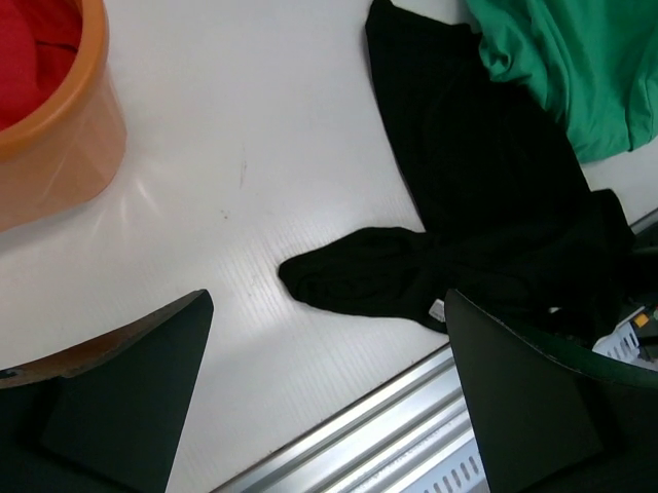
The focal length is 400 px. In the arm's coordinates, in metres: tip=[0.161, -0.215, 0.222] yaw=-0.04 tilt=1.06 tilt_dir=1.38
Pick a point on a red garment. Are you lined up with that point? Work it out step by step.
Red garment: pixel (39, 30)
Spot straight below the gripper: (269, 310)
Offset right in the picture ~ -0.168 m
Offset up in the picture ~ 0.186 m
Picture right, in the arm's axes = (cos(yaw), sin(yaw)) = (cos(-0.04), sin(-0.04)) = (0.999, -0.040)
Picture up, in the arm's axes = (-sin(yaw), cos(yaw)) = (0.040, 0.999)
Move = offset right * picture right + offset up * picture up = -0.168 * (0.999, -0.040) + 0.186 * (0.040, 0.999) = (-0.160, 0.193) m
New position = tip + move = (0.161, -0.215) + (-0.160, 0.193) = (0.001, -0.022) m
Distance to move = sqrt((-0.160)**2 + 0.193**2) = 0.251 m
Lined up (within 0.02 m)? 0.251 >= 0.02, so no
